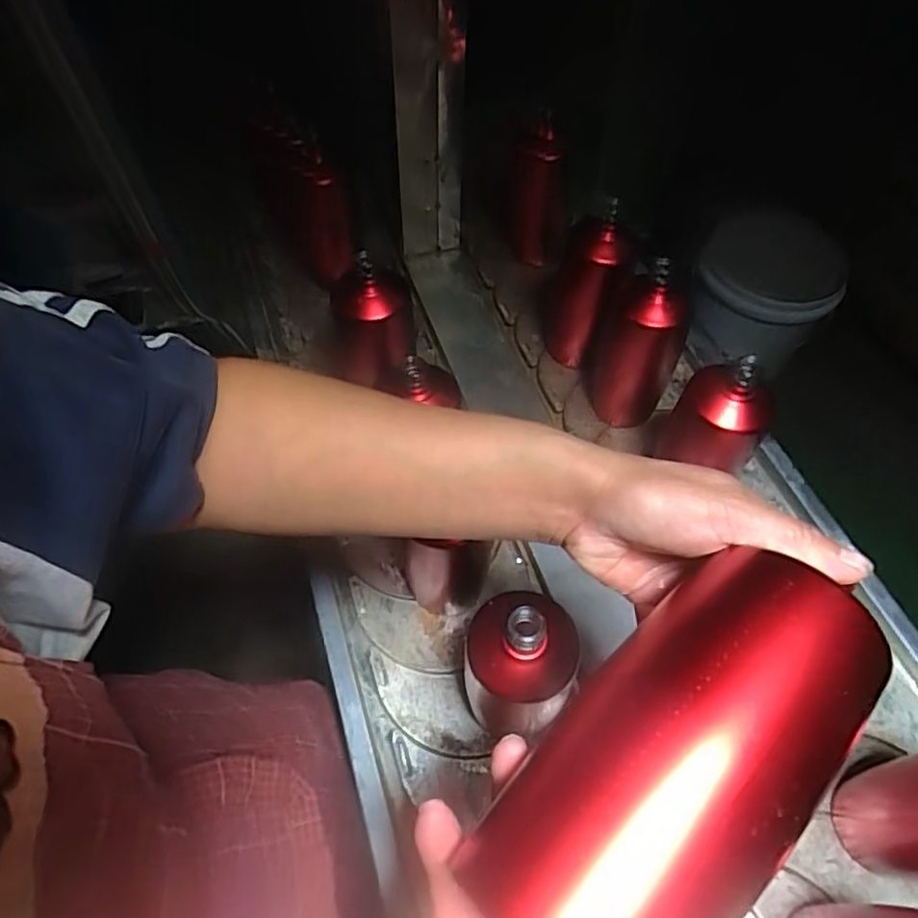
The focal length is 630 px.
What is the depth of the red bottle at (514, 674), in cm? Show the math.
Opposite edges: (527, 591), (527, 739)
True size ≈ 11.9 cm
Size in the image = 739 - 591 = 148 px
Depth = focal length × true size / size in the image = 630 × 11.9 / 148 = 50.7 cm
